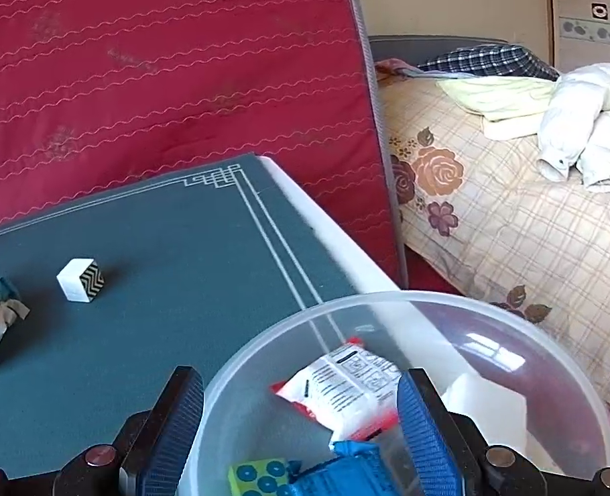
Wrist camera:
Is the surface at (281, 326) nearer the camera than the surface at (169, 485) is?
=> no
For this image, determine the depth of the surface at (379, 414). In centimeters, please.
=> 20.6 cm or so.
Could you estimate how far the surface at (253, 353) is from the camera? In centimeters, please.
=> 24.1 cm, roughly.
